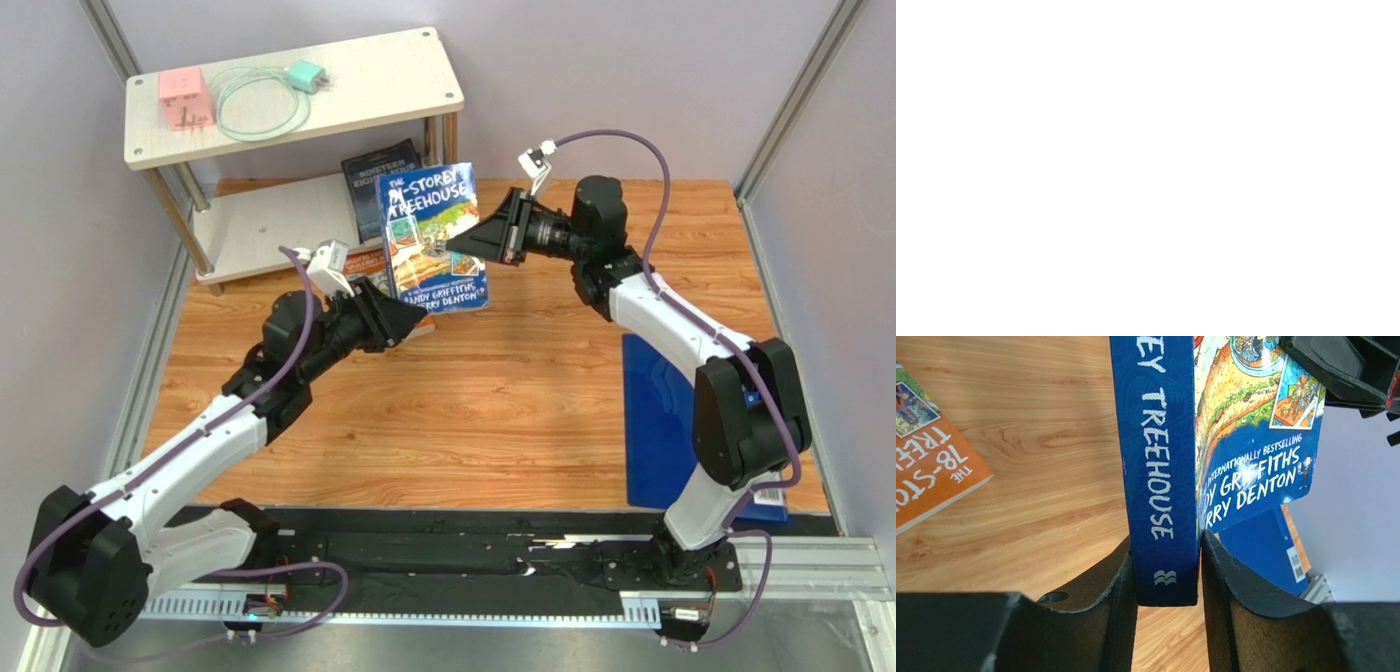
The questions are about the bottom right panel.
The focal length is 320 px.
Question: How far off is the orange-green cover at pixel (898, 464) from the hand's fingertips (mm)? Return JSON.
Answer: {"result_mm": 237}

